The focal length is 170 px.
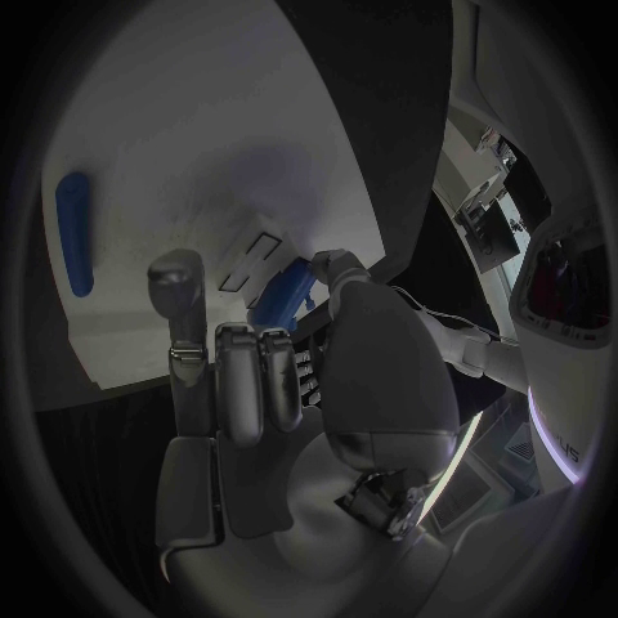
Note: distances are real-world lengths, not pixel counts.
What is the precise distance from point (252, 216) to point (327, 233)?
0.257 feet

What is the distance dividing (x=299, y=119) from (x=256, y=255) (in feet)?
0.237

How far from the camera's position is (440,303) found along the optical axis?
3.203 feet

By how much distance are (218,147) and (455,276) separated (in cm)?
141.4

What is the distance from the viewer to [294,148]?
0.074 meters

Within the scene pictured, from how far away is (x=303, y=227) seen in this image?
13.2cm

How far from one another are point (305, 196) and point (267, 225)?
0.030m

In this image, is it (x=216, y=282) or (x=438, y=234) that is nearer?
(x=216, y=282)

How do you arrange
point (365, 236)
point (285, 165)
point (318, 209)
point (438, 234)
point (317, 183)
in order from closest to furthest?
1. point (285, 165)
2. point (317, 183)
3. point (318, 209)
4. point (365, 236)
5. point (438, 234)

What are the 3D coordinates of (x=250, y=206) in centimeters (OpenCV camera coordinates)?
(-3.2, -4.8, 9.2)

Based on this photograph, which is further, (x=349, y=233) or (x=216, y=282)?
(x=349, y=233)

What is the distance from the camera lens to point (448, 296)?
95.7 centimetres

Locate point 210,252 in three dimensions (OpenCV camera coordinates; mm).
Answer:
(-64, -30, 105)

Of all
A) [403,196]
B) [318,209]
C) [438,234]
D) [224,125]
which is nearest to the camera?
[224,125]

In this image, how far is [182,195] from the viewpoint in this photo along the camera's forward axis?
63 millimetres

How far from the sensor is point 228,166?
0.216ft

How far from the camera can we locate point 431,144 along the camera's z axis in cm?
10.6

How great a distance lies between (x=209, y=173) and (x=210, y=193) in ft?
0.034

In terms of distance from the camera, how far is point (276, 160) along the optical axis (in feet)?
0.247

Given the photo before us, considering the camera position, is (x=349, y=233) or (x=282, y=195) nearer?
(x=282, y=195)

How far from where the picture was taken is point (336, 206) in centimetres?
12.9

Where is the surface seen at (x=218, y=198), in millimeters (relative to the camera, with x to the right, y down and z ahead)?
(-45, -46, 77)

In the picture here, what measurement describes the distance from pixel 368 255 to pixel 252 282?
0.196 meters
